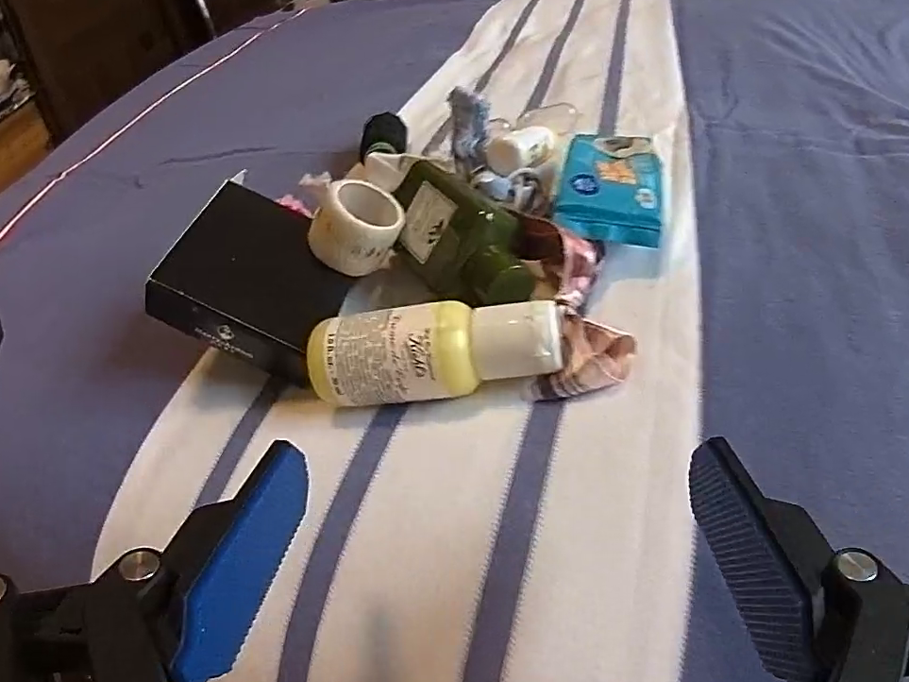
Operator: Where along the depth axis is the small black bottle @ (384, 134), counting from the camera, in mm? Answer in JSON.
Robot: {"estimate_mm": 326}
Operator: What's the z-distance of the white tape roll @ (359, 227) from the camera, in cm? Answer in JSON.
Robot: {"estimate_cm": 21.5}
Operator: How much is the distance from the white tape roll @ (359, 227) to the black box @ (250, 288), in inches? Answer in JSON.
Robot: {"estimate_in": 1.9}
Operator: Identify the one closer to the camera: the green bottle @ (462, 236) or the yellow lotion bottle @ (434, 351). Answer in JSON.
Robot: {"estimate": "yellow lotion bottle"}
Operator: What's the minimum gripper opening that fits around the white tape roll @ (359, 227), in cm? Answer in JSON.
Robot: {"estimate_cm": 3.2}
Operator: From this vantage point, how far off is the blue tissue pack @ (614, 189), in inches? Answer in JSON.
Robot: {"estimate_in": 8.7}
